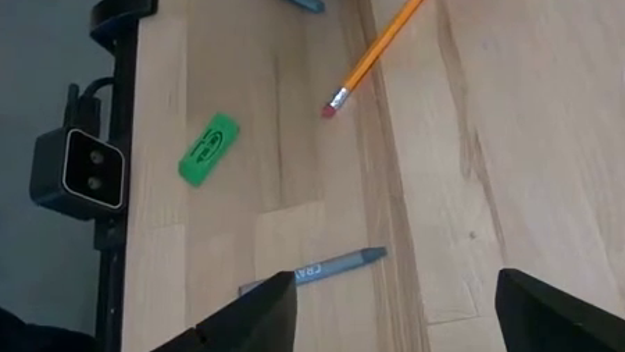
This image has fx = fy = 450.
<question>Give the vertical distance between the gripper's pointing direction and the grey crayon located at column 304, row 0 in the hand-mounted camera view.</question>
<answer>83 millimeters up</answer>
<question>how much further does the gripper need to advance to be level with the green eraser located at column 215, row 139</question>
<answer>195 millimeters</answer>
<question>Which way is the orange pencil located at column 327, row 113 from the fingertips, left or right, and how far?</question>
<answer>26 millimeters left</answer>
